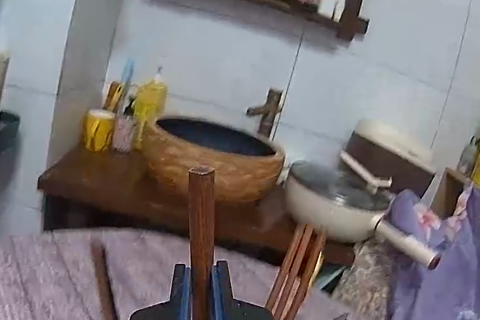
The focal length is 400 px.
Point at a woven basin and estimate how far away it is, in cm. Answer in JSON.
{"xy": [244, 161], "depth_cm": 91.5}
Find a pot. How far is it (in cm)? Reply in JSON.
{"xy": [323, 200], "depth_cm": 89.7}
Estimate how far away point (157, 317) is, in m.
0.094
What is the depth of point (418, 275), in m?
0.846
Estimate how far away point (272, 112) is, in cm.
120.4
